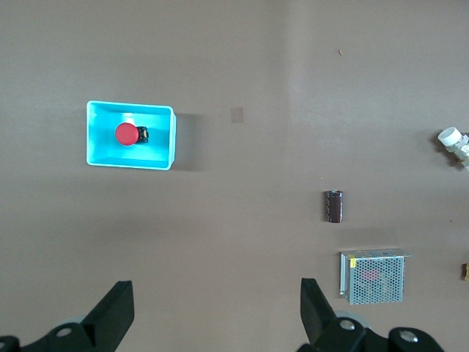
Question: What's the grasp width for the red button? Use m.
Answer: 0.04 m

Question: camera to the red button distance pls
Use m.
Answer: 0.47 m

